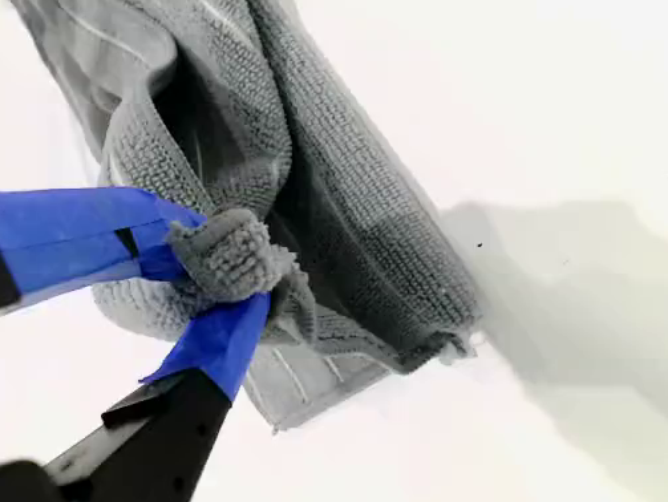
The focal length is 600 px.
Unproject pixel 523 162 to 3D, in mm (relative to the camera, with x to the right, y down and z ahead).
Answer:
(52, -24, 165)

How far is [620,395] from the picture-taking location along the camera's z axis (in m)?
0.172

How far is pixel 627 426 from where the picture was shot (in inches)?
6.86

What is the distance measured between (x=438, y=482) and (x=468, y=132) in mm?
123

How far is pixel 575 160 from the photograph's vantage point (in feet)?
0.519

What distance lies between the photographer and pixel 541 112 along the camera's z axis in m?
0.159

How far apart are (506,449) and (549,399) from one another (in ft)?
0.082

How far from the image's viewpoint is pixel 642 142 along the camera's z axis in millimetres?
149

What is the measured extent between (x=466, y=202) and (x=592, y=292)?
42 mm

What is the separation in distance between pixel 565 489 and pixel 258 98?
149 millimetres

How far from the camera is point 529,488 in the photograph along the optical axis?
196 millimetres

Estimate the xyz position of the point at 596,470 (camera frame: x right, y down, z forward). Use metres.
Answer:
(0.077, 0.065, 0.183)

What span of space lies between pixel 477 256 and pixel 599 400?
0.052 meters

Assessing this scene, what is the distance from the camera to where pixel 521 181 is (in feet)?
0.549

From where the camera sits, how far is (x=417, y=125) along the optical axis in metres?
0.178

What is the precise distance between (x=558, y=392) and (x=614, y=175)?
0.066 m

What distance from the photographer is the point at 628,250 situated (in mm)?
159

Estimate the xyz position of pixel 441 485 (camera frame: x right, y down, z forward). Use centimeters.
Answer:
(3.7, 8.2, 21.5)
